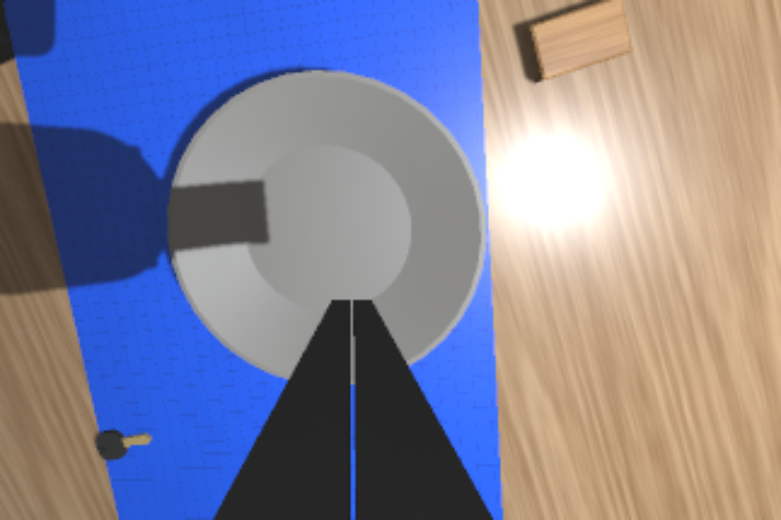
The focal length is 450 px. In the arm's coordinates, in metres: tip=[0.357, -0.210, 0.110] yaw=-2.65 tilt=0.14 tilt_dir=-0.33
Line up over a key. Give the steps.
Key: pixel (117, 443)
Spot straight below the gripper: (372, 223)
Gap right in the picture ≈ -0.178 m
Gap up in the picture ≈ -0.159 m
Picture right, in the arm's axes = (cos(yaw), sin(yaw)) = (cos(-2.65), sin(-2.65)) = (-0.882, -0.472)
Picture up, in the arm's axes = (-sin(yaw), cos(yaw)) = (0.472, -0.882)
Move = gap right * picture right + gap up * picture up = -0.178 * (-0.882, -0.472) + (-0.159) * (0.472, -0.882) = (0.082, 0.224) m
New position = tip + move = (0.357, -0.210) + (0.082, 0.224) = (0.439, 0.014) m
Length of the move = sqrt(0.082^2 + 0.224^2) = 0.239 m
Lined up before moving (within 0.02 m)? 0.239 >= 0.02, so no
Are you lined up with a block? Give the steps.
Block: pixel (579, 39)
Spot straight below the gripper: (372, 223)
Gap right in the picture ≈ 0.102 m
Gap up in the picture ≈ 0.096 m
Picture right, in the arm's axes = (cos(yaw), sin(yaw)) = (cos(-2.65), sin(-2.65)) = (-0.882, -0.472)
Picture up, in the arm's axes = (-sin(yaw), cos(yaw)) = (0.472, -0.882)
Move = gap right * picture right + gap up * picture up = 0.102 * (-0.882, -0.472) + 0.096 * (0.472, -0.882) = (-0.045, -0.133) m
New position = tip + move = (0.357, -0.210) + (-0.045, -0.133) = (0.312, -0.343) m
Length of the move = sqrt((-0.045)^2 + (-0.133)^2) = 0.140 m
Lined up (within 0.02 m)? 0.140 >= 0.02, so no
